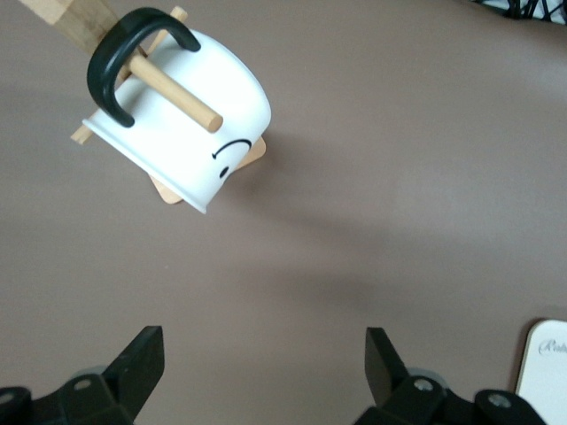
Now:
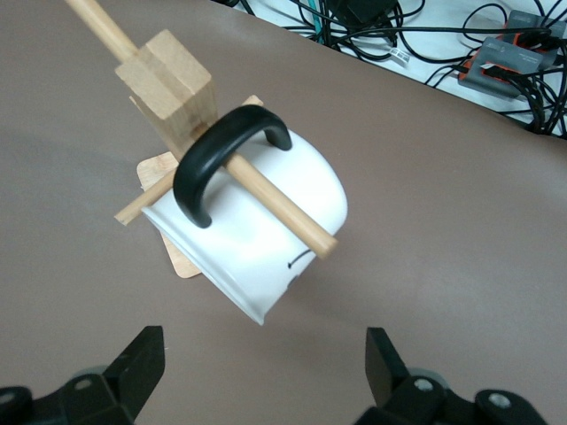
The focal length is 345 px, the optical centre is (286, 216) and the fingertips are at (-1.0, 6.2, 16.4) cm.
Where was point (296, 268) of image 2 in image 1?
[221, 158]
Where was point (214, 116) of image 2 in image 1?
[113, 21]
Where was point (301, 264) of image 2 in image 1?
[226, 155]
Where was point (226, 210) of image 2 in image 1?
[146, 110]
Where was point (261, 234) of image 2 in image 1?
[179, 128]
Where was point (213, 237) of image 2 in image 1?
[139, 135]
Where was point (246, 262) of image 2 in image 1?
[173, 156]
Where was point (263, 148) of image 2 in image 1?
[175, 52]
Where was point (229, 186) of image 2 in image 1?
[147, 90]
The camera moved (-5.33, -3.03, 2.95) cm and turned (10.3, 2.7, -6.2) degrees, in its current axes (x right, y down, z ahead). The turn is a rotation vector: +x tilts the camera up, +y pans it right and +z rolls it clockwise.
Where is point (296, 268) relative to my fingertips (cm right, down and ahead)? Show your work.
Match in image 1: (221, 158)
Lens distortion: small
Without the rotation = (221, 158) rotated by (-10.3, -2.7, 6.2) degrees = (208, 213)
Shift in x = 208 − 296 = -88 px
Pixels from centre = 208 − 286 = -78 px
Depth = (focal length × move right − pixels from centre × move ahead) ÷ shift = (345 × (-5.33) − (-78) × 2.95) ÷ (-88) = (-1838.85 − (-230.1)) ÷ (-88) = -1608.75 ÷ (-88) = 18.3 cm
Right of the camera = (x − centre x) × depth ÷ focal length = (296 − 286) × 18.3 ÷ 345 = 0.5 cm
Down from the camera = (y − centre y) × depth ÷ focal length = (268 − 216) × 18.3 ÷ 345 = 2.8 cm
Offset = (right, down, depth) − fingertips = (0.5, 2.8, 18.3) − (-1.0, 6.2, 16.4) = (1.5, -3.4, 1.9) cm
Between the fingers? no
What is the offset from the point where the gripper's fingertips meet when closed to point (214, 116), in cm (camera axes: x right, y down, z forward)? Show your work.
Match in image 1: (113, 21)
Lens distortion: small
Without the rotation = (113, 21) rotated by (-10.3, -2.7, 6.2) degrees = (126, 76)
Shift in x = 126 − 214 = -88 px
Pixels from centre = 126 − 286 = -160 px
Depth = (focal length × move right − pixels from centre × move ahead) ÷ shift = (345 × (-5.33) − (-160) × 2.95) ÷ (-88) = (-1838.85 − (-472)) ÷ (-88) = -1366.85 ÷ (-88) = 15.5 cm
Right of the camera = (x − centre x) × depth ÷ focal length = (214 − 286) × 15.5 ÷ 345 = -3.2 cm
Down from the camera = (y − centre y) × depth ÷ focal length = (116 − 216) × 15.5 ÷ 345 = -4.5 cm
Offset = (right, down, depth) − fingertips = (-3.2, -4.5, 15.5) − (-1.0, 6.2, 16.4) = (-2.2, -10.7, -0.9) cm
Between the fingers? no
